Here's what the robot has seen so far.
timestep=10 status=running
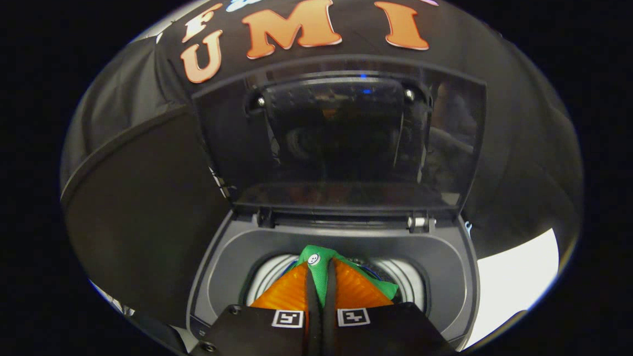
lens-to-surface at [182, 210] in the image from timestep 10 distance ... 22.1 centimetres
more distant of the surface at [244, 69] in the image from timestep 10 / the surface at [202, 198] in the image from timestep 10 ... the surface at [244, 69] in the image from timestep 10
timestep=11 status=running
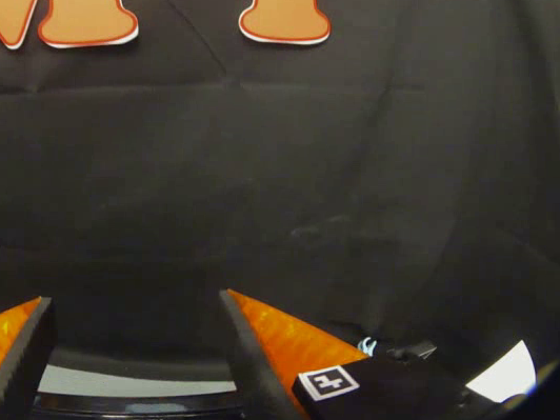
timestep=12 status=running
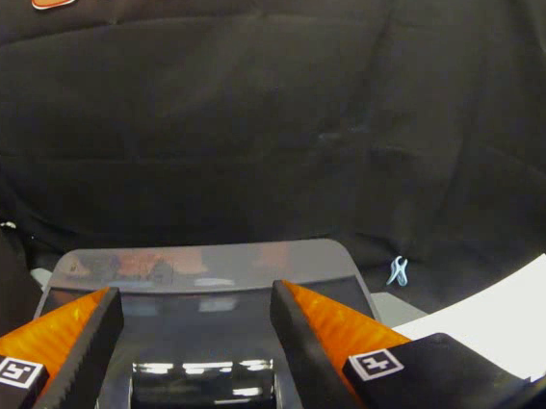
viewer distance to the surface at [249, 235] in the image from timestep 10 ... 26.1 centimetres
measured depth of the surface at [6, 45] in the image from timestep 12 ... 43.2 centimetres
